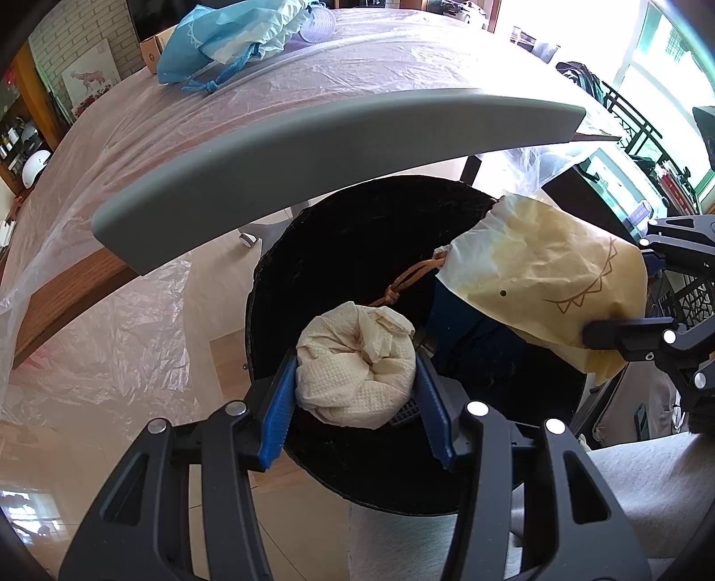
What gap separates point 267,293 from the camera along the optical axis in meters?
0.16

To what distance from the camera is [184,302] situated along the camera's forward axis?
0.40 metres

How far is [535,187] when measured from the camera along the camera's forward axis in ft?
1.19

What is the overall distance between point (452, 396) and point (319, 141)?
9.8cm

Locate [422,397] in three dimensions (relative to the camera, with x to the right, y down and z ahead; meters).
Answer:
(0.025, 0.039, 0.094)

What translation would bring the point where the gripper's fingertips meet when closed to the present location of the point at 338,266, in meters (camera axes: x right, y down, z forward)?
(-0.012, -0.056, 0.083)

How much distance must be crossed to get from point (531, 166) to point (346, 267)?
1.209ft

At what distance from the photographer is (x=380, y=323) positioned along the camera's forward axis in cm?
11.4

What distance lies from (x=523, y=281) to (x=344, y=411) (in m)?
0.10

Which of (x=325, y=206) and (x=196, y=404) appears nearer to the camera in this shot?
(x=325, y=206)

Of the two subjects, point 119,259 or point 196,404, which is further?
point 196,404

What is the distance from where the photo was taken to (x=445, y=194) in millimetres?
197

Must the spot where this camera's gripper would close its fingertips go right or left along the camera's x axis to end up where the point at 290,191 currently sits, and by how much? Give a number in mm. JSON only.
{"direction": "left", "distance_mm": 25}

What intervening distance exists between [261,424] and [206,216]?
0.246 feet

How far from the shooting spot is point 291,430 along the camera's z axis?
5.11 inches

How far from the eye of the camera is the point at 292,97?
11.6cm

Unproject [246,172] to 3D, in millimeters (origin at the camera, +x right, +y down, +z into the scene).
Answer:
(-37, -41, 82)

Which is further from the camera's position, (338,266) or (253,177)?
(338,266)

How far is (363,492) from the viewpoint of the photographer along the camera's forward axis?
11.3 centimetres

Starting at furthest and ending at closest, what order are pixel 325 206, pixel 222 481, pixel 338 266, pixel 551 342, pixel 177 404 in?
pixel 177 404 > pixel 338 266 > pixel 325 206 > pixel 551 342 > pixel 222 481

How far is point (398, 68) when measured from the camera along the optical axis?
0.14 m

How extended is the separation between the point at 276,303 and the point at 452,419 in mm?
133

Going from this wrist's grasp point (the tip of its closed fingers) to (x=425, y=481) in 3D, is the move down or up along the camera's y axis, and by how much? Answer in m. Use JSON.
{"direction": "down", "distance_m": 0.069}

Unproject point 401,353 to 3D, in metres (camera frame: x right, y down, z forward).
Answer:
(0.019, 0.024, 0.108)

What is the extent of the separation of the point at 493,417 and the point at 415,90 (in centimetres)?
12.1

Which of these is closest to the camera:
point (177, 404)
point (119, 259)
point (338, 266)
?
point (119, 259)

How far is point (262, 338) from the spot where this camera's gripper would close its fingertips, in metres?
0.06
